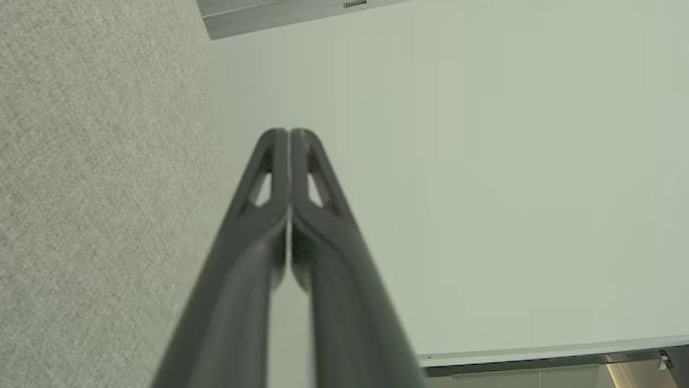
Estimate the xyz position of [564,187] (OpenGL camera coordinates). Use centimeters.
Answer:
(40.4, 1.8, -96.3)

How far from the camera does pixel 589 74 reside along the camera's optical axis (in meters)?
0.80

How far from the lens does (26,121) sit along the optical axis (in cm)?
17.8

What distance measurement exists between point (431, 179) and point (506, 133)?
0.15 metres

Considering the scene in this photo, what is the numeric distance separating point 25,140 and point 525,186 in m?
0.91

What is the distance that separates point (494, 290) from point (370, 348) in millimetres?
1158

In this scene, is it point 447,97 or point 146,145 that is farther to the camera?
point 447,97

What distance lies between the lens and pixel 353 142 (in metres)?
0.88

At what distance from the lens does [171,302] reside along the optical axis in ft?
0.92

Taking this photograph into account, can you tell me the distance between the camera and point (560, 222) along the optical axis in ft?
3.36

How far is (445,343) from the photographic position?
1.29 meters

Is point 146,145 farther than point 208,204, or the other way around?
point 208,204

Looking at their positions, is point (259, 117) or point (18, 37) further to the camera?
point (259, 117)

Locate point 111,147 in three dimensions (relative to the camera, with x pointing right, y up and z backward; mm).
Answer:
(-118, 23, -233)

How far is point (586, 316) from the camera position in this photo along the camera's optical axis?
122.3 cm

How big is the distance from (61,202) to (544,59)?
2.505 feet

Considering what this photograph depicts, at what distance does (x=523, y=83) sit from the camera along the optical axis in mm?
811

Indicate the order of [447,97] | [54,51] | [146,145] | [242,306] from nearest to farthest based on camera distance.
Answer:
[242,306], [54,51], [146,145], [447,97]

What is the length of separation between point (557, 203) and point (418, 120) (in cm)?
33.6

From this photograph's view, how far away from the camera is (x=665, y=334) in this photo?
4.146 feet

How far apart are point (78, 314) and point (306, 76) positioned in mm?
640

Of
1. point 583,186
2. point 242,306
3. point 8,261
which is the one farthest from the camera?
point 583,186

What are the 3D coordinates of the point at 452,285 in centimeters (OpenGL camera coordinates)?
(23.4, -19.3, -114.7)
